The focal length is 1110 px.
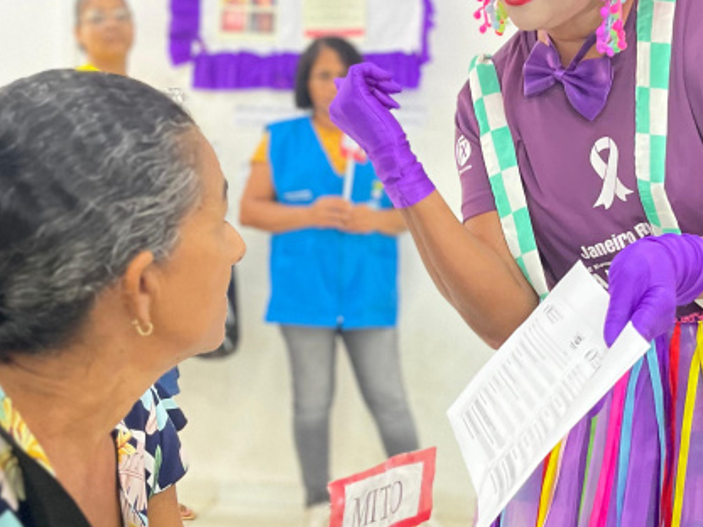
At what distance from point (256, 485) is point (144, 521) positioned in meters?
2.83

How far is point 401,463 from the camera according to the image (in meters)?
1.12

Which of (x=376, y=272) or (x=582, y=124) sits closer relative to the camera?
(x=582, y=124)

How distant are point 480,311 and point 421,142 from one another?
2.30m

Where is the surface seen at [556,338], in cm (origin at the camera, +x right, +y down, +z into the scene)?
(20, 7, 109)

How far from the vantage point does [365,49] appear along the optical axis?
3.67 m

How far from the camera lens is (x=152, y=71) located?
3.86 metres

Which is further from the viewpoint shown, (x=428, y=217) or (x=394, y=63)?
(x=394, y=63)

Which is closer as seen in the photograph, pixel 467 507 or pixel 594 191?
pixel 594 191

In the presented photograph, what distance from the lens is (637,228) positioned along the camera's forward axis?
4.41 ft

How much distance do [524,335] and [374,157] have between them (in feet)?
1.13

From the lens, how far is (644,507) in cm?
134

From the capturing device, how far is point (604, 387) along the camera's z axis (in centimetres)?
94

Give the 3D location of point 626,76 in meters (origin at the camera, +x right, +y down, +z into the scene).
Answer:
(0.34, -0.23, 1.34)

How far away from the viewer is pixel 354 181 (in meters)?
3.48

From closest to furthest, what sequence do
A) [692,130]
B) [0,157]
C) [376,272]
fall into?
[0,157] < [692,130] < [376,272]

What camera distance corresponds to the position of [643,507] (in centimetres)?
134

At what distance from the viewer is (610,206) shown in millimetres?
1353

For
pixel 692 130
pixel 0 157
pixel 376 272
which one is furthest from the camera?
pixel 376 272

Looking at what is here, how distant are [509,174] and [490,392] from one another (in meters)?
0.40

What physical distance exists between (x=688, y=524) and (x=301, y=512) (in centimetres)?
259

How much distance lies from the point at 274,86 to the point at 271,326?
807 mm

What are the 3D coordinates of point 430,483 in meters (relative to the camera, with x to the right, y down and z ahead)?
(0.08, 0.23, 1.17)
